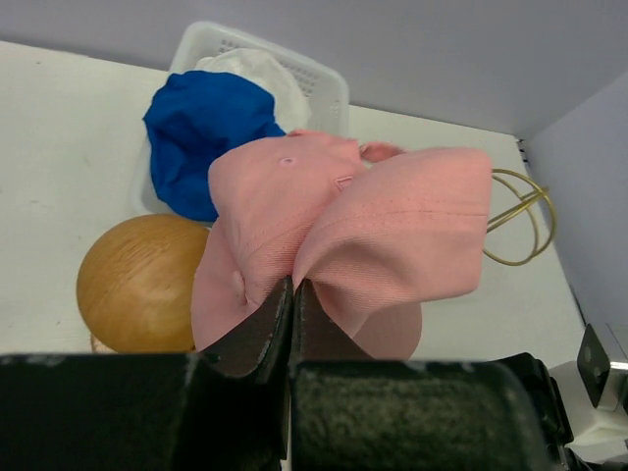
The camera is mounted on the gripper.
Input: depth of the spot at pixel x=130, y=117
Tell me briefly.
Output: About 59.2 cm.
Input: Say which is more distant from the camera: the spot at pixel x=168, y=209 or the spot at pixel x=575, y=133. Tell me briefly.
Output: The spot at pixel x=575, y=133 is the farther one.
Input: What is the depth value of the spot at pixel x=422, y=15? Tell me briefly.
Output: 60.0 cm.
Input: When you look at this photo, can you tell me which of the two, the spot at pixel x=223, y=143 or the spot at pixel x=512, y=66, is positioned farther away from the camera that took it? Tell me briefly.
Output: Farther: the spot at pixel x=512, y=66
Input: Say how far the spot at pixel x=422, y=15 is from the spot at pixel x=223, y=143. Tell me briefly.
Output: About 40.0 cm.
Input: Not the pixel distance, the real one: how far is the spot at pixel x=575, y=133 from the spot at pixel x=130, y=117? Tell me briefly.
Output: Looks like 92.7 cm.
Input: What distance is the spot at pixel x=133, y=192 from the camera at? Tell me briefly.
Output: Approximately 44.5 cm.
